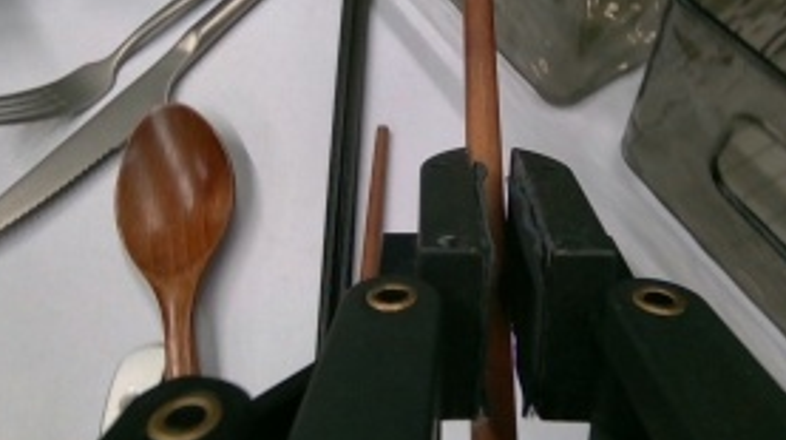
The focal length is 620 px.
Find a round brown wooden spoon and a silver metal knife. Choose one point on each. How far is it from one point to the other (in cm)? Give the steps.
Round brown wooden spoon: pixel (174, 188), depth: about 20.5 cm
Silver metal knife: pixel (103, 132), depth: about 23.8 cm
Gap in the image plane: about 4.6 cm
Depth gap = 23.8 - 20.5 = 3.3 cm
Distance = sqrt(gap in the image plane^2 + depth gap^2) = sqrt(4.6^2 + 3.3^2) = 5.7 cm
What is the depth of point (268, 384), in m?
0.18
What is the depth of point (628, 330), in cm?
6.4
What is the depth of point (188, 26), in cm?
27.6
